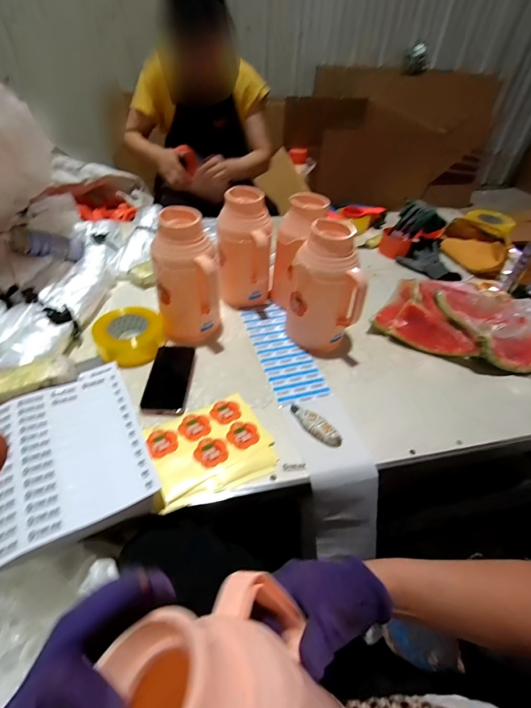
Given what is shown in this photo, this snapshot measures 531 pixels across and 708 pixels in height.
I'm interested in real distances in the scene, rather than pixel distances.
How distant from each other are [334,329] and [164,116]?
107.3 centimetres

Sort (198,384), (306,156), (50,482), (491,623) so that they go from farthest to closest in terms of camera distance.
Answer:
(306,156), (198,384), (50,482), (491,623)

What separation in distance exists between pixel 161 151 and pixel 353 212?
68.1 cm

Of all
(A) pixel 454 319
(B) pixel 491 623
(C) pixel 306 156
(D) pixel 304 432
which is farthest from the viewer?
(C) pixel 306 156

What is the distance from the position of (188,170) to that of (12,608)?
1.193 meters

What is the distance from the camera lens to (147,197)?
5.819 ft

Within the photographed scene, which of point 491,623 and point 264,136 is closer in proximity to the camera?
point 491,623

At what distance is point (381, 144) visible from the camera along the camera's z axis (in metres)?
1.730

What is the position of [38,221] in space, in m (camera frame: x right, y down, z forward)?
(-0.669, -0.390, 1.014)

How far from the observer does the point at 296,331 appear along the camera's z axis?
0.732 meters

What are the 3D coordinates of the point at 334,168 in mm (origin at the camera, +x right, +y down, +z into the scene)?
(385, -1039, 1932)

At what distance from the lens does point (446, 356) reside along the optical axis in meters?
0.750

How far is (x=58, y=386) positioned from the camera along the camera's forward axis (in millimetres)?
585

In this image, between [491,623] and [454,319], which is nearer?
[491,623]

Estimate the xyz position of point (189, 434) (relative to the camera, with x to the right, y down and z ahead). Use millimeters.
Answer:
(-126, 134, 571)

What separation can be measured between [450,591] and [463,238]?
106.1cm

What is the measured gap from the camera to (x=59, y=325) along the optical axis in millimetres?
689

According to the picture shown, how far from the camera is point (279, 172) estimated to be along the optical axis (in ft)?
4.751

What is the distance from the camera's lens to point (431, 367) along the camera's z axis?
0.721 meters

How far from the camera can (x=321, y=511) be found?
550 millimetres

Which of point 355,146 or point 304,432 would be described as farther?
point 355,146

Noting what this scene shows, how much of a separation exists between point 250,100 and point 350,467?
49.46 inches

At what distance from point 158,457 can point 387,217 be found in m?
1.142
